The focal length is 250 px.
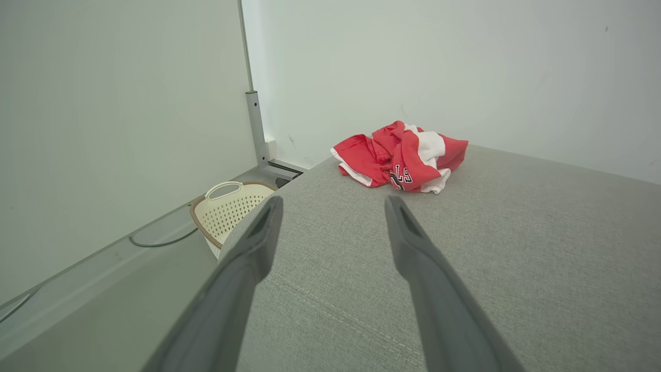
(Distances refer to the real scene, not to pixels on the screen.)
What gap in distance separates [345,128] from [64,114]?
0.744m

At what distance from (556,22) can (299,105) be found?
756 mm

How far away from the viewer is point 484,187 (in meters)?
0.353

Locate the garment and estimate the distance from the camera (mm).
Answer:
(400,155), 348 mm

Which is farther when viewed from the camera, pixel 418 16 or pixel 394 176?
pixel 418 16

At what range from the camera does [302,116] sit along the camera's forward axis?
96.9cm

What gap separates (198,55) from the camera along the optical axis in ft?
2.443

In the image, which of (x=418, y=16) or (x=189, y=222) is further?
(x=189, y=222)

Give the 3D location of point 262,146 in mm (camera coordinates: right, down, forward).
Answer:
(-280, -210, 1042)

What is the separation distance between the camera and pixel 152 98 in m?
0.670

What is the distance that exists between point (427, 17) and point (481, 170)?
47.6 cm

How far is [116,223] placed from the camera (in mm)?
669

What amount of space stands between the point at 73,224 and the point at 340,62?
0.860 metres

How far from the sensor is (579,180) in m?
0.362

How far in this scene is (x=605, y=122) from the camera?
515mm

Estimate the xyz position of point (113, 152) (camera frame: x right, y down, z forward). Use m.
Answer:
(-0.555, -0.115, 0.621)

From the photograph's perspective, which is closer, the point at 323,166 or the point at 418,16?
the point at 323,166

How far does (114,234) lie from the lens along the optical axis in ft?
2.201
